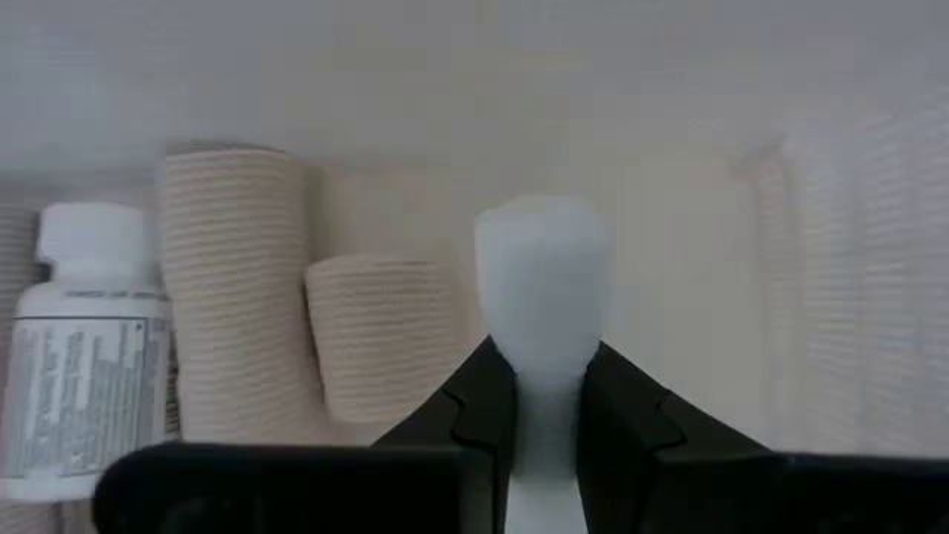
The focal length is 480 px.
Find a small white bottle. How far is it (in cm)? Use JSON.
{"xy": [86, 386], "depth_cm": 15.2}
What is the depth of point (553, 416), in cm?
8.8
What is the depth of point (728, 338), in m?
0.196
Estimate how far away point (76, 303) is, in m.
0.155
